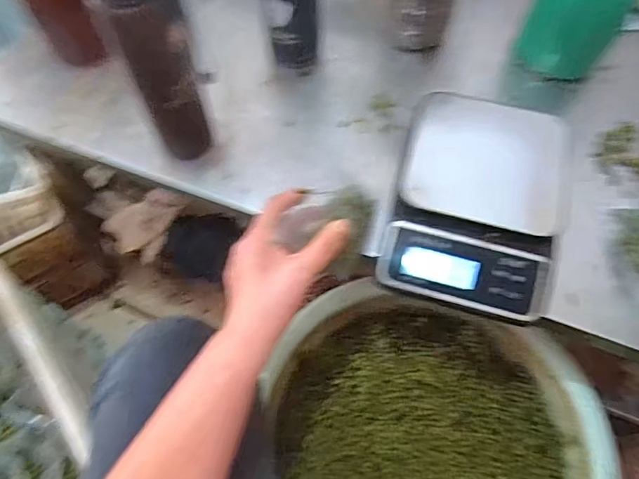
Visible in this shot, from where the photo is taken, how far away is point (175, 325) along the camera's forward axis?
0.41m

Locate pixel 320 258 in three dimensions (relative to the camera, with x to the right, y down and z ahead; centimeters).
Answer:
(0.1, 1.5, 36.4)

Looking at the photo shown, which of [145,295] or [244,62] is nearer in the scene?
[244,62]

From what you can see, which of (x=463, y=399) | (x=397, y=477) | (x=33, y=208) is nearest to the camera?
(x=397, y=477)

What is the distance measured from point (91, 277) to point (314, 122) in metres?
0.57

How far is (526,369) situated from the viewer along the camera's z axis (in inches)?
21.34

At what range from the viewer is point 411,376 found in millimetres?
514

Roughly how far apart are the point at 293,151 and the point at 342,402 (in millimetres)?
287

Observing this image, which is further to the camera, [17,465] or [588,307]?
[17,465]

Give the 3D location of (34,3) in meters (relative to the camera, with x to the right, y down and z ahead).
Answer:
(-0.327, -0.271, 0.522)

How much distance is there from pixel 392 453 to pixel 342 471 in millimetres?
56

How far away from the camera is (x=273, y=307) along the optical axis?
0.35 metres

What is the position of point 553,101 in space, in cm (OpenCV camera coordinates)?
(28.6, -16.9, 55.7)

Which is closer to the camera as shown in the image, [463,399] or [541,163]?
[541,163]

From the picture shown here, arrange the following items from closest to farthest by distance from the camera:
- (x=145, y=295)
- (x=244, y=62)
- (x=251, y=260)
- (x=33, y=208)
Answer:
1. (x=251, y=260)
2. (x=244, y=62)
3. (x=33, y=208)
4. (x=145, y=295)

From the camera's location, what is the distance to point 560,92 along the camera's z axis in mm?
550

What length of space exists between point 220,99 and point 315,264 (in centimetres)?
27.8

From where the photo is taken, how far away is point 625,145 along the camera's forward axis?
0.50 m

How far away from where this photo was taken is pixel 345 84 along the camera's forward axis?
0.55 meters

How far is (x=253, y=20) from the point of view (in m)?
0.58

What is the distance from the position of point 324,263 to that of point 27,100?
1.472 feet

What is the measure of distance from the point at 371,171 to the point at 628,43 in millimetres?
391

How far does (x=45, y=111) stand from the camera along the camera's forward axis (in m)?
0.55
